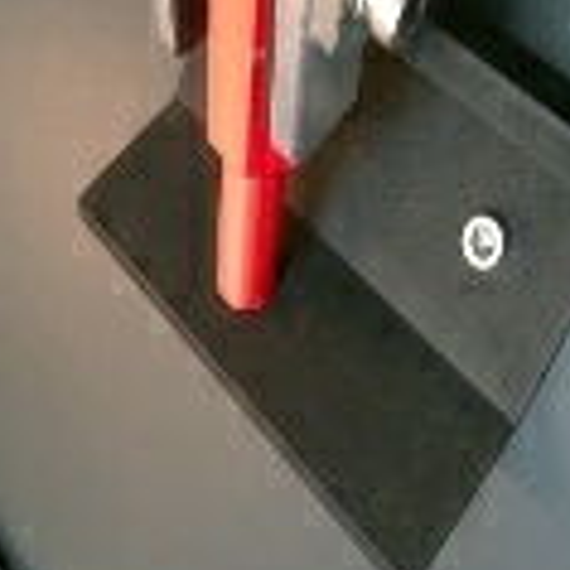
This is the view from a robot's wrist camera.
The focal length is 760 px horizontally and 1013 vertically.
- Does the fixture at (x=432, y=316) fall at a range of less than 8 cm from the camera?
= no
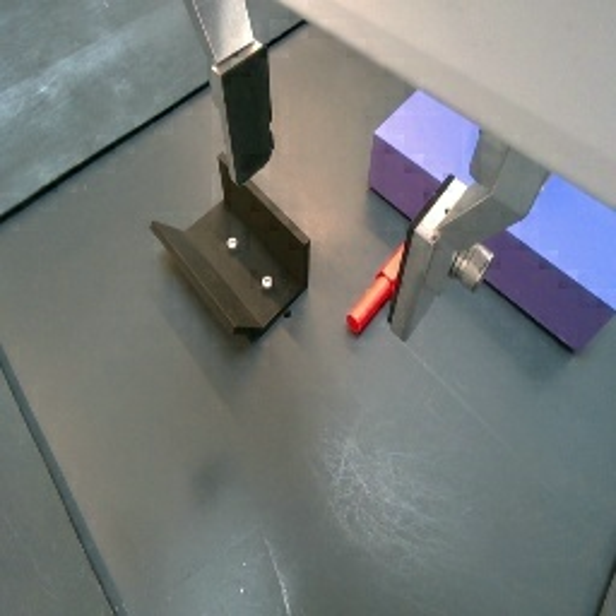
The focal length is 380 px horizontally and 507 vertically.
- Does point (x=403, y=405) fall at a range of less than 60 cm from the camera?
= yes
